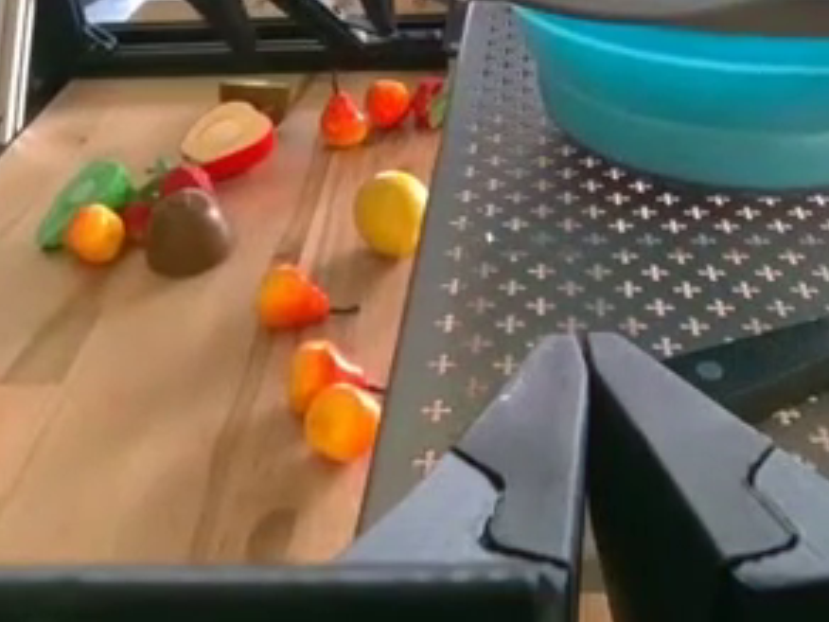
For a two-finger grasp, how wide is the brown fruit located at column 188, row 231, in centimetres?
About 4.5cm
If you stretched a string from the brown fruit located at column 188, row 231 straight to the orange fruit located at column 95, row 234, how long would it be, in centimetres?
About 5.2cm
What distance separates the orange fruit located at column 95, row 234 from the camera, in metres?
About 0.497m
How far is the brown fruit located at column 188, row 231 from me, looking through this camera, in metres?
About 0.495m
